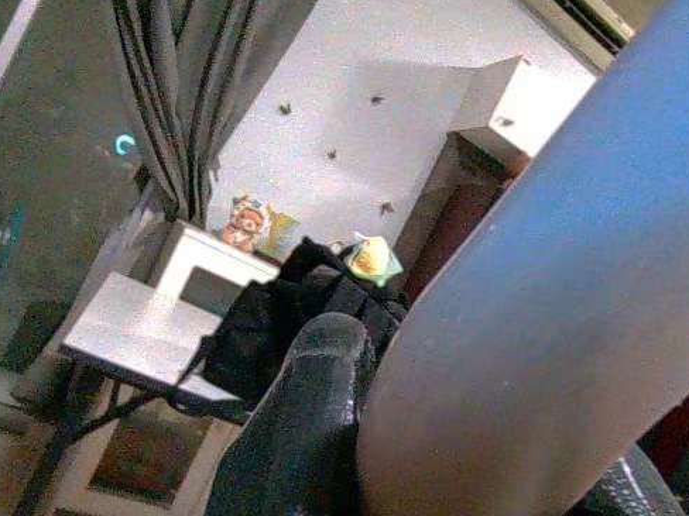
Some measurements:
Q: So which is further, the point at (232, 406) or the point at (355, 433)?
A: The point at (232, 406)
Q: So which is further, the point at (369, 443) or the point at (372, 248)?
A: The point at (372, 248)
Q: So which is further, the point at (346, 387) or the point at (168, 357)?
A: The point at (168, 357)
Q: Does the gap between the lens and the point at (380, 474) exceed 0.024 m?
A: Yes
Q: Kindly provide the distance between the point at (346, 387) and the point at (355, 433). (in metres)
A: About 0.007 m
